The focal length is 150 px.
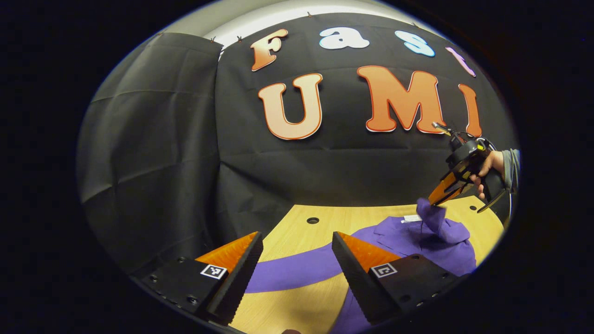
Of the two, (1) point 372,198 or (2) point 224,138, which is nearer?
(1) point 372,198

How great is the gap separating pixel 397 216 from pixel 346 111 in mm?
592

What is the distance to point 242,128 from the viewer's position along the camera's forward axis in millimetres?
806

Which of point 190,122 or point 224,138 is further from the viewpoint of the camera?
point 224,138

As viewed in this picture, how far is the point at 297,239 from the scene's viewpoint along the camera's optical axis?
50.8 centimetres

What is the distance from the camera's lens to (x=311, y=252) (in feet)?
1.37

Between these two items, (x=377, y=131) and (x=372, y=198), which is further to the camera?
(x=372, y=198)

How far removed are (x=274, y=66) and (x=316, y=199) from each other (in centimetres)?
88.6

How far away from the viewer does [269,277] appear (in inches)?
12.31

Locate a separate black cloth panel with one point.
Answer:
(153, 139)

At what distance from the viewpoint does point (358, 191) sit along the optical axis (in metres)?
0.69

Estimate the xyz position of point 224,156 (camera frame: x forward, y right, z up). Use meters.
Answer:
(0.910, -0.485, 0.098)

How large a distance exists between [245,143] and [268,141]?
0.536 ft

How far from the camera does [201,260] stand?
0.07m

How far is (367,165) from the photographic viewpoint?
0.63 meters

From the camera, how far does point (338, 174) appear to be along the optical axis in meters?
0.69

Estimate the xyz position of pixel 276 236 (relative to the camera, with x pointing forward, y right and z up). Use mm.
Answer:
(540, -84, -307)

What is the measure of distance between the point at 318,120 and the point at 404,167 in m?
0.48
